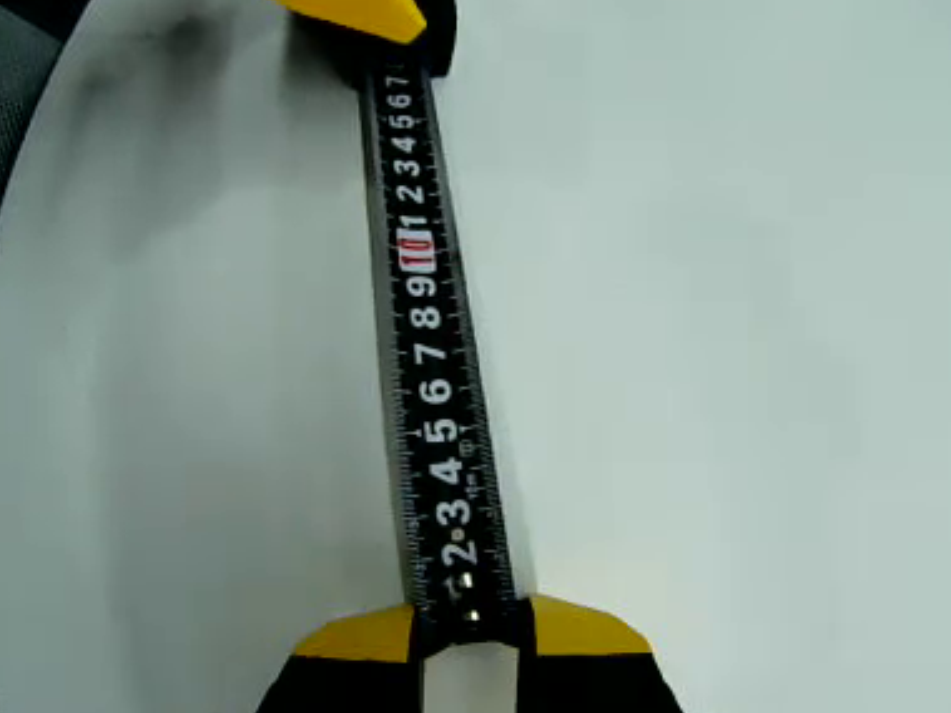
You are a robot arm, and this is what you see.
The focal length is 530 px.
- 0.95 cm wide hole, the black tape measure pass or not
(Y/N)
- N.
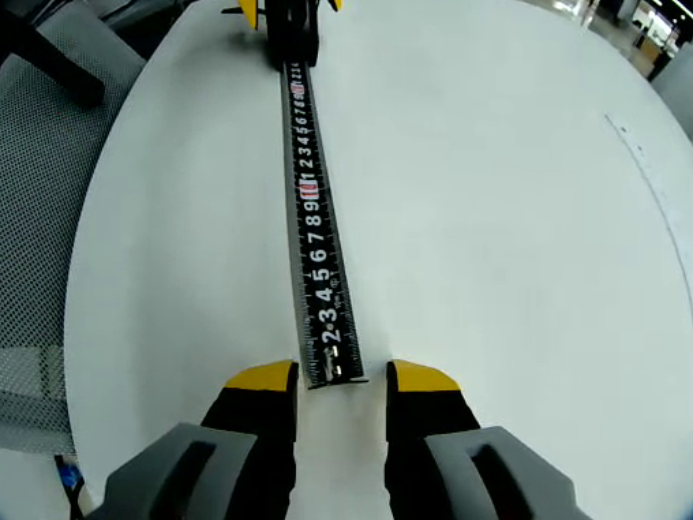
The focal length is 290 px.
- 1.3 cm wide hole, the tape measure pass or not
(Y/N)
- N.
